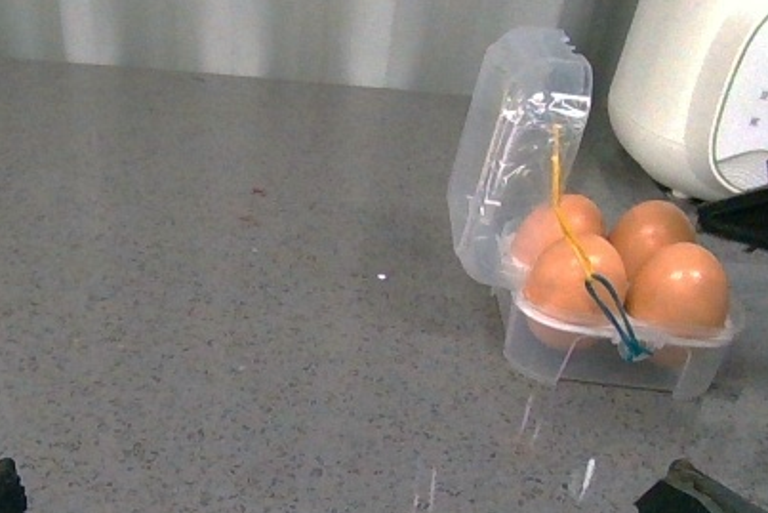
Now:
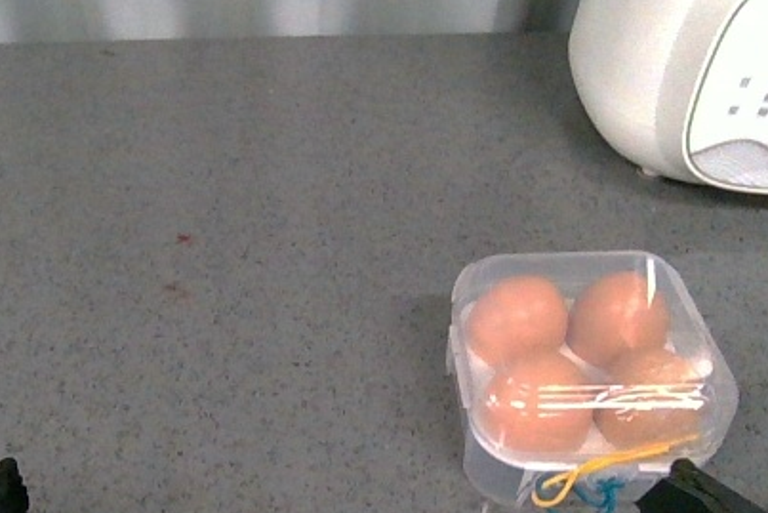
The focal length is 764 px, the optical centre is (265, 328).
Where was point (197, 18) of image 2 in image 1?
[278, 61]
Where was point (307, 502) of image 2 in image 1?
[359, 358]
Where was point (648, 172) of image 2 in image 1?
[678, 194]
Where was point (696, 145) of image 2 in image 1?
[721, 154]
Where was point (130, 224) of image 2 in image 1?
[211, 178]
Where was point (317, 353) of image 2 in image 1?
[373, 270]
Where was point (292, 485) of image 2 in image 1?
[346, 346]
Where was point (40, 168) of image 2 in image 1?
[134, 139]
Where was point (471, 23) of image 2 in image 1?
hidden
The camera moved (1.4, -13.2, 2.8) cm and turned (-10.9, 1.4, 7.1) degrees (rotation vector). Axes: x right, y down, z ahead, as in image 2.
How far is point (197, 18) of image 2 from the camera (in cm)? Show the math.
In image 1: (278, 61)
Lens distortion: small
Corrected for the turn = (278, 61) rotated by (10.9, -1.4, -7.1) degrees = (214, -114)
Shift in y = -114 − 18 = -132 px
Pixels from centre = -114 − 328 = -442 px
Depth = (focal length × move down − pixels from centre × move ahead) ÷ shift = (764 × (-13.2) − (-442) × 2.8) ÷ (-132) = (-10084.8 − (-1237.6)) ÷ (-132) = -8847.2 ÷ (-132) = 67.0 cm
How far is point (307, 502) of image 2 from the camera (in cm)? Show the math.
In image 1: (359, 358)
Lens distortion: small
Corrected for the turn = (359, 358) rotated by (10.9, -1.4, -7.1) degrees = (335, 201)
Shift in y = 201 − 502 = -301 px
Pixels from centre = 201 − 328 = -127 px
Depth = (focal length × move down − pixels from centre × move ahead) ÷ shift = (764 × (-13.2) − (-127) × 2.8) ÷ (-301) = (-10084.8 − (-355.6)) ÷ (-301) = -9729.2 ÷ (-301) = 32.3 cm
